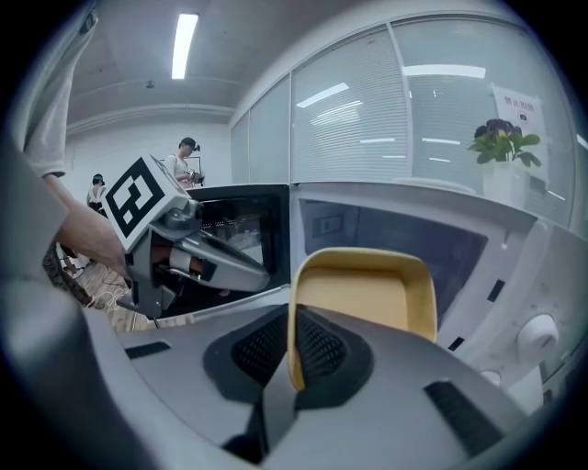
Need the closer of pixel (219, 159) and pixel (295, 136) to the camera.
pixel (295, 136)
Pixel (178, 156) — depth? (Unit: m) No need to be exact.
1.2
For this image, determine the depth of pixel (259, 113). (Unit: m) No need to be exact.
1.6
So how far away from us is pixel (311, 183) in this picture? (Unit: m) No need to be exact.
0.2
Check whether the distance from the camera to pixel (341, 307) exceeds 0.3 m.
Nope
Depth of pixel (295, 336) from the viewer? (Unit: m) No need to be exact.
0.1
